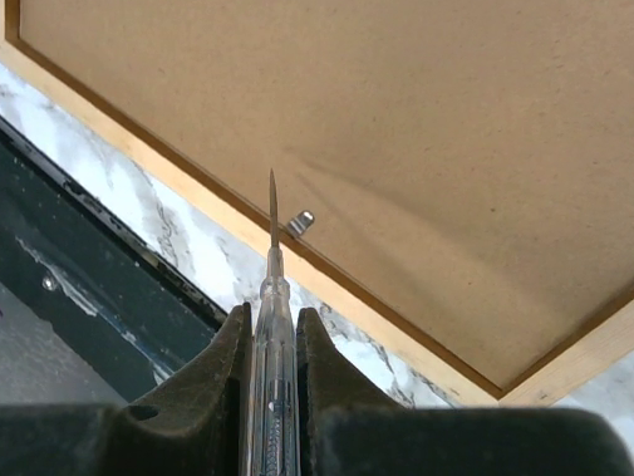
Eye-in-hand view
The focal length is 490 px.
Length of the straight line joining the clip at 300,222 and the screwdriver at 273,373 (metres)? Close to 0.141m.
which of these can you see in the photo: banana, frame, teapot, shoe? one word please frame
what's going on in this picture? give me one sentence a gripper is holding a clear-handled pointed tool over the back of a wooden frame with a brown board, which is lying on a marble-patterned surface.
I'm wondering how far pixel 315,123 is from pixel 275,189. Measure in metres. 0.038m
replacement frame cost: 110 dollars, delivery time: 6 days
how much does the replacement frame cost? the replacement frame costs 110 dollars.
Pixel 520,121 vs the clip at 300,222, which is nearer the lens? Pixel 520,121 is closest.
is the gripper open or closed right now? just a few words closed around a tool
